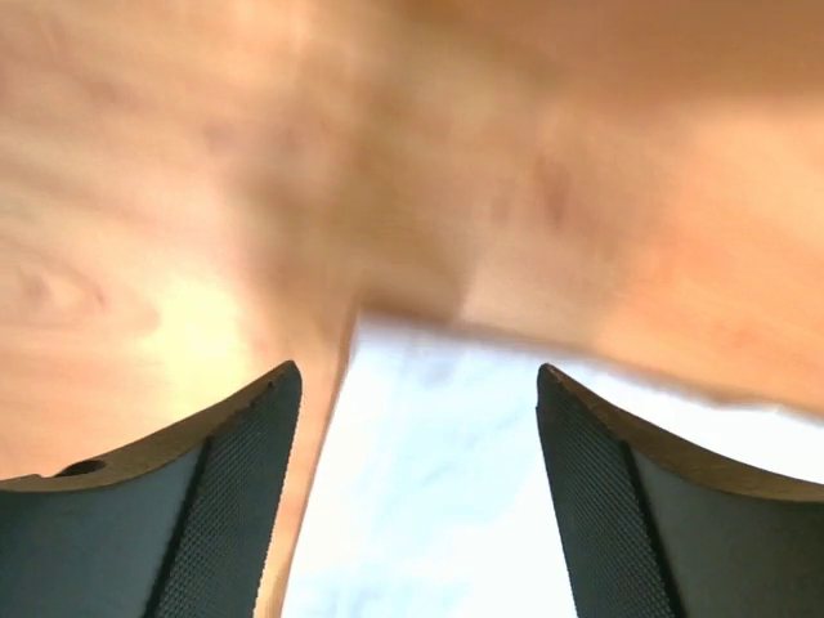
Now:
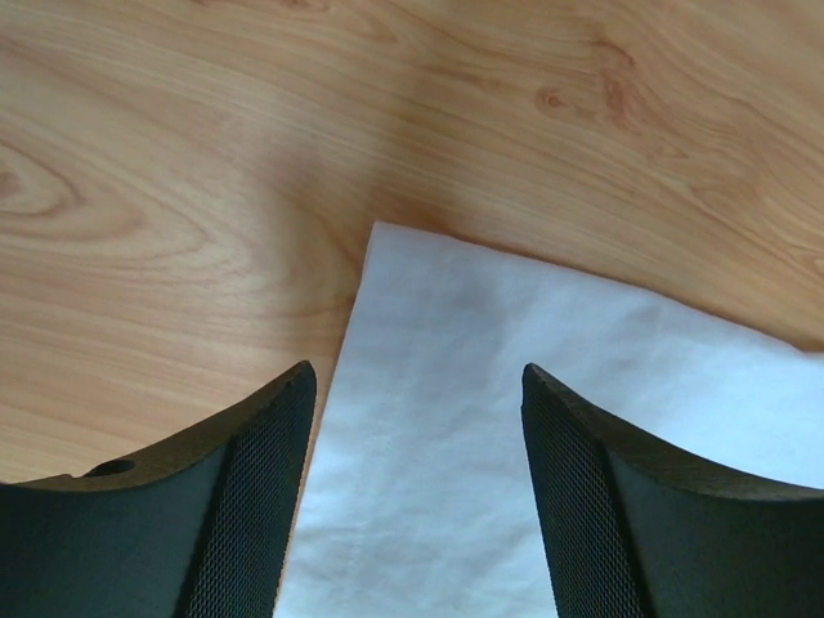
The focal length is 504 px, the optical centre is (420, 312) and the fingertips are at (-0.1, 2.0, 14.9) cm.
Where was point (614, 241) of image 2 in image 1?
[562, 316]
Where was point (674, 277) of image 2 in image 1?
[611, 342]
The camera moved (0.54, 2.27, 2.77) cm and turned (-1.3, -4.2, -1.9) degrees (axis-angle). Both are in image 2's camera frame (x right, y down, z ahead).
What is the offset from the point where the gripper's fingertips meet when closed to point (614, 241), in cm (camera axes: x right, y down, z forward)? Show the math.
Match in image 1: (562, 316)
Lens distortion: small
Without the rotation = (562, 316) rotated by (1.3, 4.2, 1.9) degrees = (603, 310)
Disparity in y = 310 - 241 = 69 px
Pixels from centre = 310 - 312 = -2 px
Depth = (focal length × move down - pixels from centre × move ahead) / disparity = (504 × 2.27 - (-2) × 2.77) / 69 = (1144.08 - (-5.54)) / 69 = 1149.62 / 69 = 16.7 cm
Right of the camera = (x - centre x) × depth / focal length = (614 - 420) × 16.7 / 504 = 6.4 cm
Down from the camera = (y - centre y) × depth / focal length = (241 - 312) × 16.7 / 504 = -2.4 cm
From the fingertips = (right, down, depth) - fingertips = (6.4, -2.4, 16.7) - (-0.1, 2.0, 14.9) = (6.5, -4.4, 1.8) cm
Between the fingers? no
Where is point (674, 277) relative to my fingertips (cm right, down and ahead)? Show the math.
Match in image 1: (611, 342)
Lens distortion: small
Without the rotation = (611, 342) rotated by (1.3, 4.2, 1.9) degrees = (653, 338)
Disparity in y = 338 - 277 = 61 px
Pixels from centre = 338 - 312 = 26 px
Depth = (focal length × move down - pixels from centre × move ahead) / disparity = (504 × 2.27 - 26 × 2.77) / 61 = (1144.08 - 72.02) / 61 = 1072.06 / 61 = 17.6 cm
Right of the camera = (x - centre x) × depth / focal length = (674 - 420) × 17.6 / 504 = 8.9 cm
Down from the camera = (y - centre y) × depth / focal length = (277 - 312) × 17.6 / 504 = -1.2 cm
From the fingertips = (right, down, depth) - fingertips = (8.9, -1.2, 17.6) - (-0.1, 2.0, 14.9) = (9.0, -3.2, 2.7) cm
Between the fingers? no
